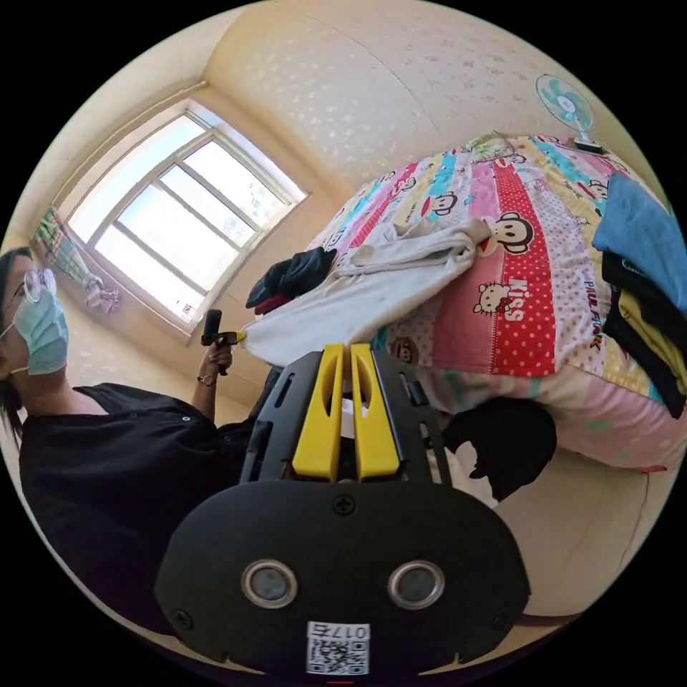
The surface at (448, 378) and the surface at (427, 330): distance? 9.4 cm
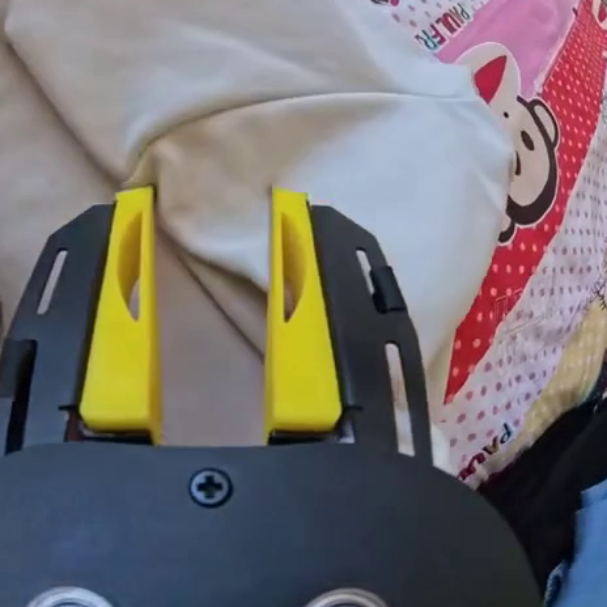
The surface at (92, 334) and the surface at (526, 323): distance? 33.4 cm
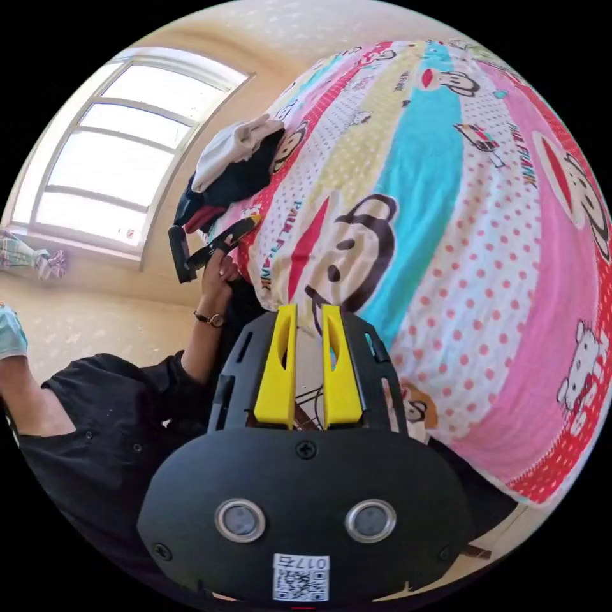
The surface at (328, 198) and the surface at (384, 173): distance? 8.2 cm
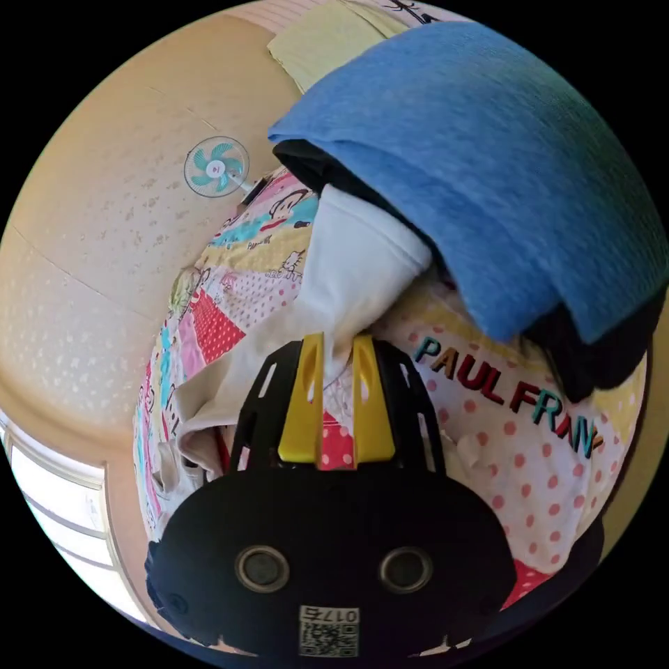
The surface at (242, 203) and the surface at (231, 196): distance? 17.5 cm
